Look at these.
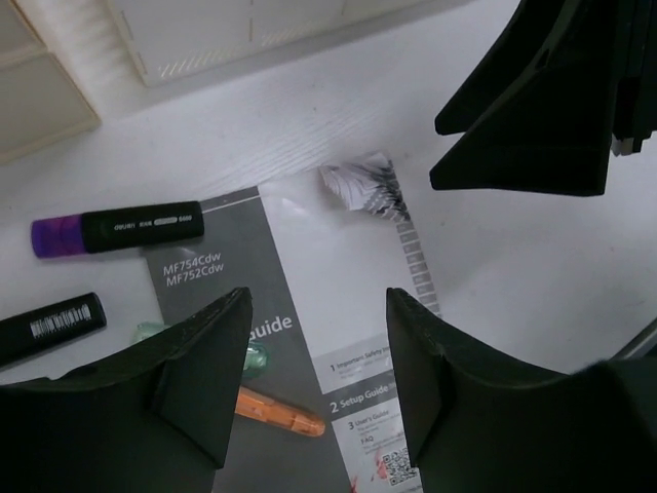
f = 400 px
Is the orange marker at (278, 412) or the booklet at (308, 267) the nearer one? the orange marker
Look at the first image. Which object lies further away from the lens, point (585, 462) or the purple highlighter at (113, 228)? the purple highlighter at (113, 228)
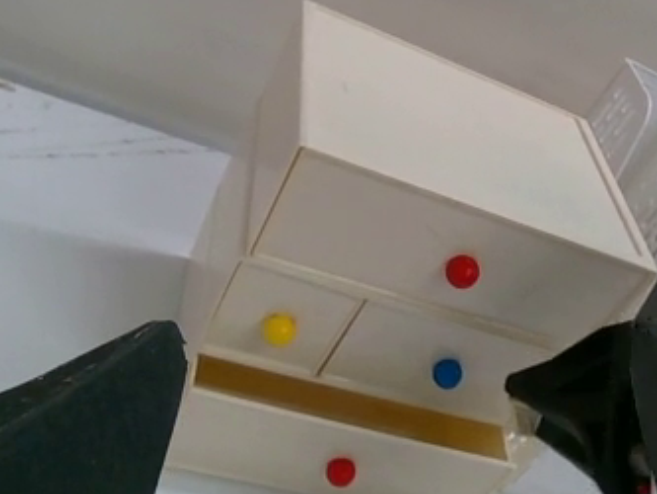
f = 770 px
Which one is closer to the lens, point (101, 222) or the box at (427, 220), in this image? the box at (427, 220)
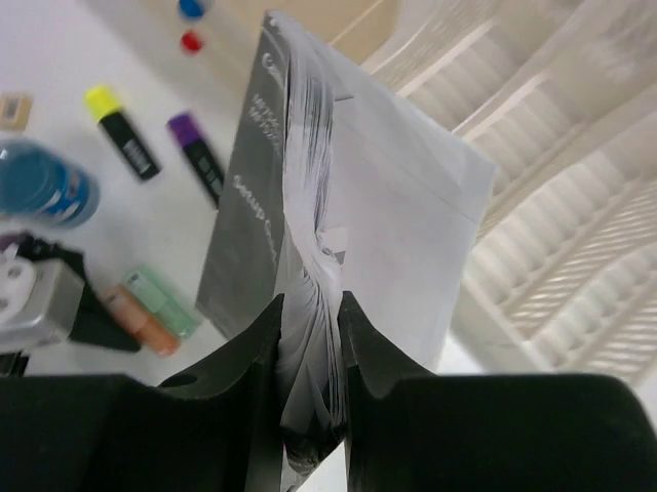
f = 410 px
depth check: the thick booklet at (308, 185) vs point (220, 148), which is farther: point (220, 148)
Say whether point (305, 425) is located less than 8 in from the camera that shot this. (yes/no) yes
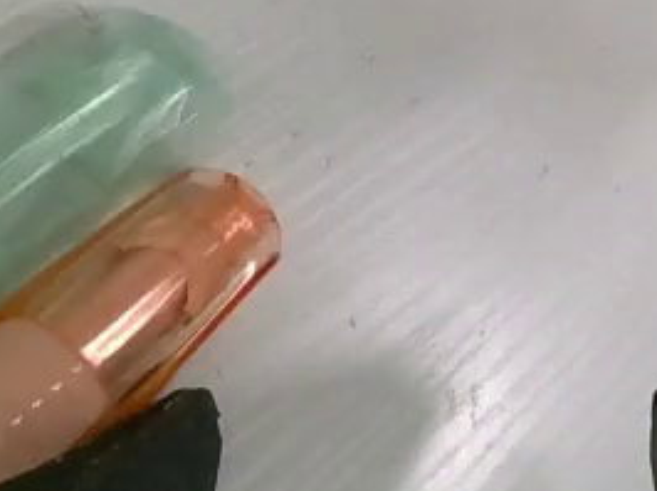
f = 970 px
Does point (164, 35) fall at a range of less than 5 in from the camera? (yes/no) no
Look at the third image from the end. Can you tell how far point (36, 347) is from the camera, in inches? 20.7 in
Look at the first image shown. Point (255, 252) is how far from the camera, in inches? 11.1 in
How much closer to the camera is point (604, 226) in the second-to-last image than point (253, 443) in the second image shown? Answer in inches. 3.3 in
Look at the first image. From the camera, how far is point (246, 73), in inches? 12.3 in
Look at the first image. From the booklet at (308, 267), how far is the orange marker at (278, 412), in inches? 4.0 in
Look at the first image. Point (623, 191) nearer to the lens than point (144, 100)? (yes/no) no
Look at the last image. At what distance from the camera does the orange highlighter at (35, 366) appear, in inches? 5.3 in
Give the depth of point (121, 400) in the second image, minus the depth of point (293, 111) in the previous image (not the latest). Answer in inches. -1.1 in
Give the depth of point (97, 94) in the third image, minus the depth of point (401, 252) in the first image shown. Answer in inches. 3.2 in
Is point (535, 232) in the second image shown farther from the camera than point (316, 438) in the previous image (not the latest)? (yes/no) yes
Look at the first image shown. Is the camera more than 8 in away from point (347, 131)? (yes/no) yes
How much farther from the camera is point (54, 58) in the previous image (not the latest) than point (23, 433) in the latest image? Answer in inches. 11.1 in
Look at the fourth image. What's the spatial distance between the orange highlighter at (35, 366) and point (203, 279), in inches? 1.0 in
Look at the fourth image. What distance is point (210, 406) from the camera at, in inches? 6.0 in
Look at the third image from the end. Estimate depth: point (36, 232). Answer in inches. 23.5 in
